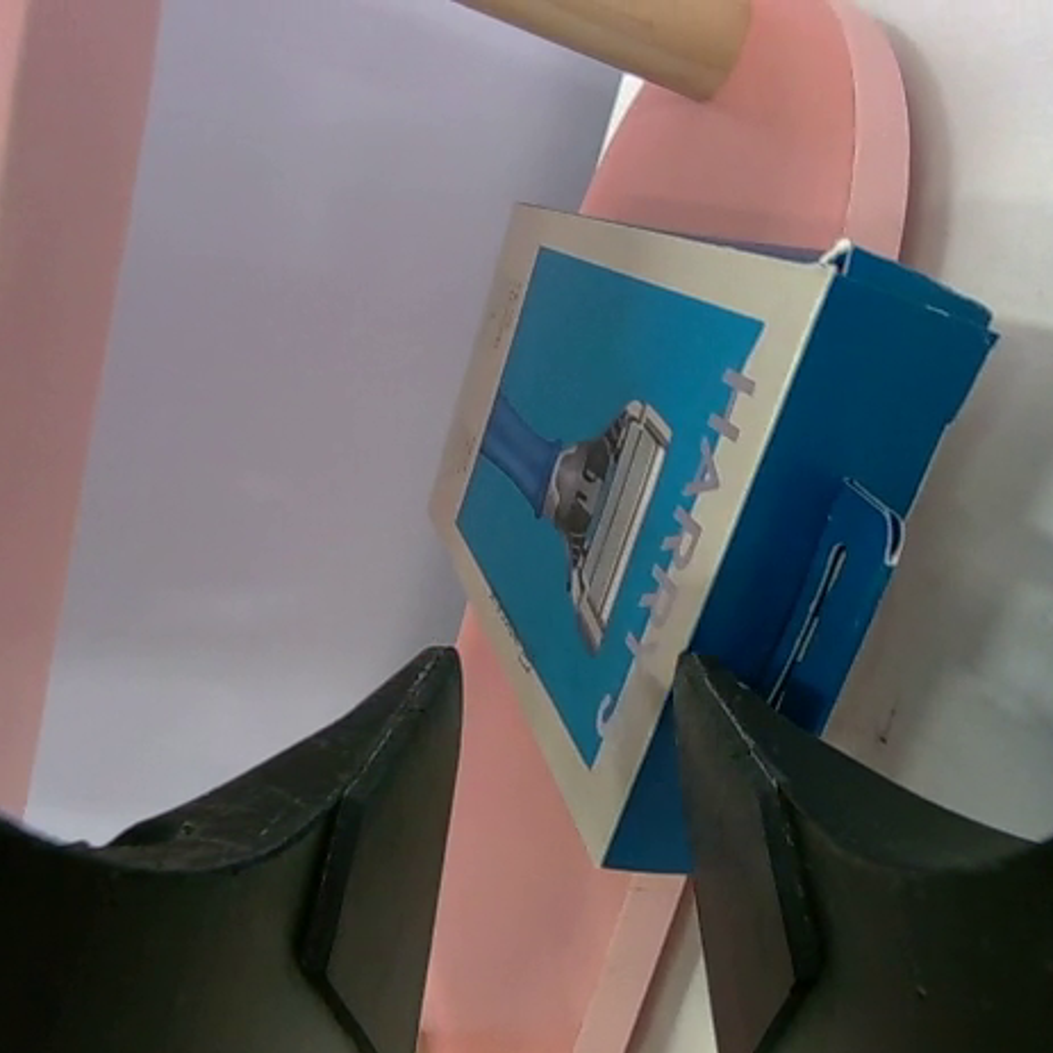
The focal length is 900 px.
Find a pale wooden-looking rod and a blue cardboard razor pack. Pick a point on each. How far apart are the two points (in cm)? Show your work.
Pale wooden-looking rod: pixel (676, 44), depth: about 24.3 cm
Blue cardboard razor pack: pixel (692, 444), depth: about 16.2 cm
Difference in the image plane: about 11.9 cm
Depth difference = 24.3 - 16.2 = 8.1 cm
Straight-line distance = sqrt(difference in the image plane^2 + depth difference^2) = sqrt(11.9^2 + 8.1^2) = 14.4 cm
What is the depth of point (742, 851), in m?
0.087
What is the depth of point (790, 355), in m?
0.139
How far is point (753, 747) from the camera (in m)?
0.097
